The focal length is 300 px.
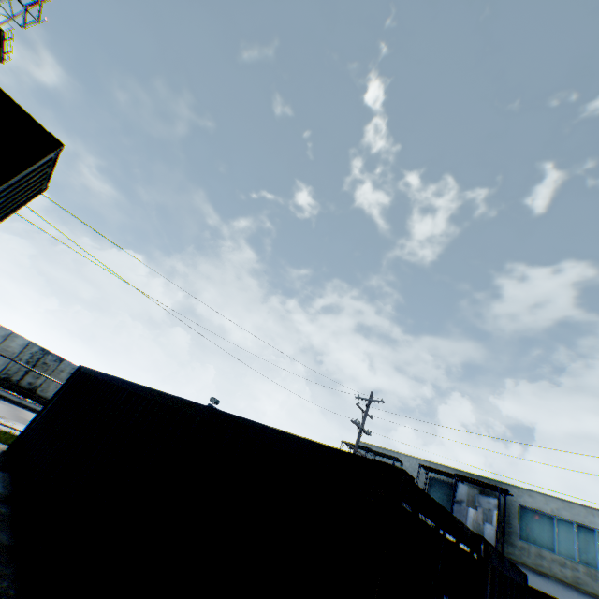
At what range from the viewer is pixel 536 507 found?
22828 mm

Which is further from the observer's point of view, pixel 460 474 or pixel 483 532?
pixel 460 474

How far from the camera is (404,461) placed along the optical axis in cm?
3038

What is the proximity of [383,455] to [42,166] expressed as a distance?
110 feet

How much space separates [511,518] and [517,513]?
0.62 meters

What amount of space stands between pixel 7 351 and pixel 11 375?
1737 millimetres

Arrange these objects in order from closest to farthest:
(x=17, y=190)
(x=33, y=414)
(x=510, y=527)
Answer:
(x=17, y=190) < (x=33, y=414) < (x=510, y=527)

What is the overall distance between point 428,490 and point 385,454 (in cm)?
461

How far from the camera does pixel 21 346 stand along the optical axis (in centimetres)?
2156

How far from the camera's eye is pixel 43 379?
2230 cm

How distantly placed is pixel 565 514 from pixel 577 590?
4.19 m

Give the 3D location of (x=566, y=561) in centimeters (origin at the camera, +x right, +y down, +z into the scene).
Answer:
(1818, 1780, 2038)

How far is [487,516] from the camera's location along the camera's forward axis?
874 inches

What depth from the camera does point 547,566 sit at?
20688 millimetres

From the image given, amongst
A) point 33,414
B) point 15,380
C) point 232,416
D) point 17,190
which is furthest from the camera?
point 15,380

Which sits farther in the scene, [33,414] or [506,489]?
[506,489]

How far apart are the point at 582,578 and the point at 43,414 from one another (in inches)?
1259

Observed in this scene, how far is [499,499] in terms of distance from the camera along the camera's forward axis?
22.5m

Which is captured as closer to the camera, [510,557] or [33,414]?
[33,414]

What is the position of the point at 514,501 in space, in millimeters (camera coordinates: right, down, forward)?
(17067, 16026, 23797)

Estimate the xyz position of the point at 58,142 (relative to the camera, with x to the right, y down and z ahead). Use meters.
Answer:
(-4.69, -3.05, 5.83)

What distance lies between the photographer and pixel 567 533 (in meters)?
21.2

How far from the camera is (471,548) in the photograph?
11.2ft
